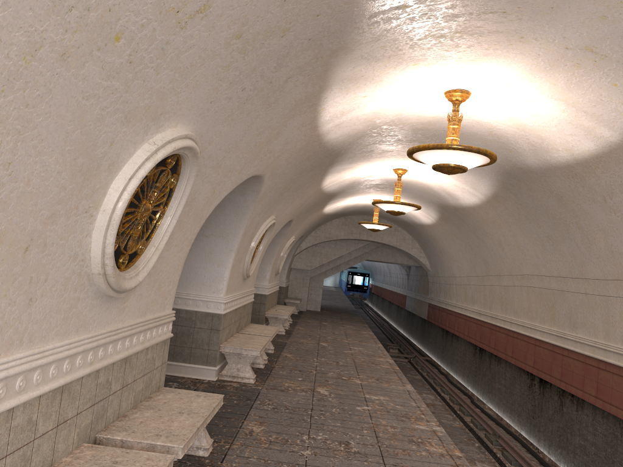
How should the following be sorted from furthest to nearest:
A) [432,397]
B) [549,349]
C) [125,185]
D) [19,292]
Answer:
[432,397], [549,349], [125,185], [19,292]

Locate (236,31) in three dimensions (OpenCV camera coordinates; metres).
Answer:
(-0.44, -1.18, 3.16)

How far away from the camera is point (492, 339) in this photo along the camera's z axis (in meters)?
12.9

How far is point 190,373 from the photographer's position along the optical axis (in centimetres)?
792

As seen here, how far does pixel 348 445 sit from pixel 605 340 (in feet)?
14.6

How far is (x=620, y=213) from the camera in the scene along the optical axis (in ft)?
22.0

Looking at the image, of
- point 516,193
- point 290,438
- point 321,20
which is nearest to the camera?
point 321,20

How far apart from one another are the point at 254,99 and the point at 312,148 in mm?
3085

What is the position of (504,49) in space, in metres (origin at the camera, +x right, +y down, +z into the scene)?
(1.77, -1.69, 4.96)

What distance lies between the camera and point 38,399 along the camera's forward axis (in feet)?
9.40

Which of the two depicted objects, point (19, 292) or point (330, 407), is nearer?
point (19, 292)

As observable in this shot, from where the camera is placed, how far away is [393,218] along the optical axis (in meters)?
19.3

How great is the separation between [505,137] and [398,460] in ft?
14.5

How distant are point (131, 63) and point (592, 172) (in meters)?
5.93

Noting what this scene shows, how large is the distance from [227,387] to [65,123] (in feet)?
19.2

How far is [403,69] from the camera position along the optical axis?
212 inches

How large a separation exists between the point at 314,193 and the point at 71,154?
9028 mm

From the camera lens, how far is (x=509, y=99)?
611cm

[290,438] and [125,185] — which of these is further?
[290,438]

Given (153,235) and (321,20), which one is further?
(153,235)

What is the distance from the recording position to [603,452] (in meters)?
7.74

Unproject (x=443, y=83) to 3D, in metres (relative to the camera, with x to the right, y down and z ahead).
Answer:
(1.46, -1.66, 5.94)

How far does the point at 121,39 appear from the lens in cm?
237
